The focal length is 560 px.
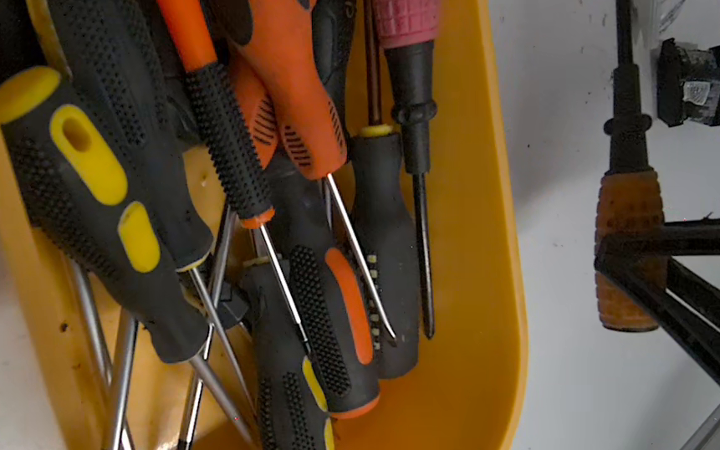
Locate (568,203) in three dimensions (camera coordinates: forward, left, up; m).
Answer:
(0.375, -0.119, 0.009)

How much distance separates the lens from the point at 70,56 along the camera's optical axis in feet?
0.396

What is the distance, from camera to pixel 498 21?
0.325 meters

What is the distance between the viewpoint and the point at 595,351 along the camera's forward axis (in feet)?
1.321

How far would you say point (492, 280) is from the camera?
212 mm

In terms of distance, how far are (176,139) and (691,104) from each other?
0.415 meters

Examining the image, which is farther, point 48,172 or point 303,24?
point 303,24

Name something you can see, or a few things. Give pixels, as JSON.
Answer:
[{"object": "black-shafted screwdriver", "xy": [627, 198]}]

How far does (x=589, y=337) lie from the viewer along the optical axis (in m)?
0.396

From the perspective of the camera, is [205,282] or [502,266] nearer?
[205,282]

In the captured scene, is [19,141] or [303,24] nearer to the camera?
[19,141]

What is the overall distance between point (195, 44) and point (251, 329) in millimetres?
88

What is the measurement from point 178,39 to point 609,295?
0.211m

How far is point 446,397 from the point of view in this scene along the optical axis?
21.8 centimetres

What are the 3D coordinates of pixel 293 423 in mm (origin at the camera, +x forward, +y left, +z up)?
(180, 23, -61)

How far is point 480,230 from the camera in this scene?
21.2 cm

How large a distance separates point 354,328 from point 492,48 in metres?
0.097

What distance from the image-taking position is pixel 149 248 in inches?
5.27
